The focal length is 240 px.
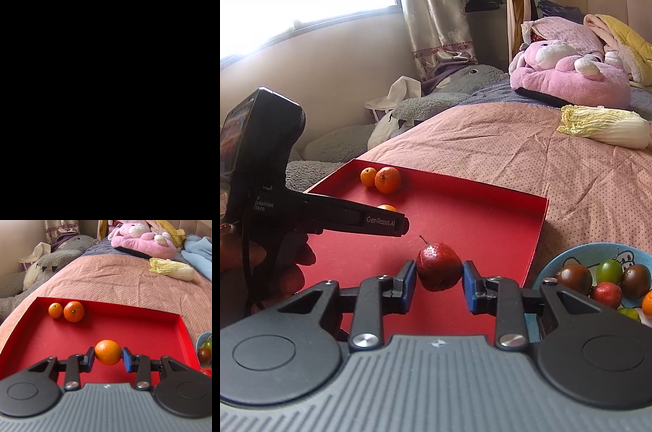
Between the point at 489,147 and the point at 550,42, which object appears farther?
the point at 550,42

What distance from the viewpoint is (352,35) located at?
3.537ft

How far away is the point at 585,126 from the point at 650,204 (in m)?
0.226

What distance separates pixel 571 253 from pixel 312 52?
1383 millimetres

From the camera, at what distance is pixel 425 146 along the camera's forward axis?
0.484m

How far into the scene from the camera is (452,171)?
411 millimetres

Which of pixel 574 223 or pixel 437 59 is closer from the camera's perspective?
pixel 574 223

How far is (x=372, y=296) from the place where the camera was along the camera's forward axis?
0.081m

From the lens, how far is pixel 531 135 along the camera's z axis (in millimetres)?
459

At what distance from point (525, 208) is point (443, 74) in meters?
1.283

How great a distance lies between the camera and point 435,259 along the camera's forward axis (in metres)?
0.131

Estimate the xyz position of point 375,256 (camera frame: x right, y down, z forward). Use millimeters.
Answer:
(-73, 49, 293)

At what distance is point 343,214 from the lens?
5.84 inches

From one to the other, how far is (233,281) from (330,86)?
4.363 ft

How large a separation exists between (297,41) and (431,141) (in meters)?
1.066

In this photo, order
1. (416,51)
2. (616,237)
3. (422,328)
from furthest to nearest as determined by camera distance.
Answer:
1. (416,51)
2. (616,237)
3. (422,328)

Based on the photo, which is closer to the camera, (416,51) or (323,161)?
(323,161)

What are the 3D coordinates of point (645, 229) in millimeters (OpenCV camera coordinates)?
(274, 20, 239)

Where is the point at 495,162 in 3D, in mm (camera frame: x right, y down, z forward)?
(103, -93, 414)

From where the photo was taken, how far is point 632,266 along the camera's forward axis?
0.198 metres

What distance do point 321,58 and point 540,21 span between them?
1191mm

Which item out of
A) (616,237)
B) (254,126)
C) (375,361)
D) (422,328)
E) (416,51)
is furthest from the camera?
(416,51)

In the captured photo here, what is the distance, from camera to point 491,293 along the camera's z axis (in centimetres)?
9.8
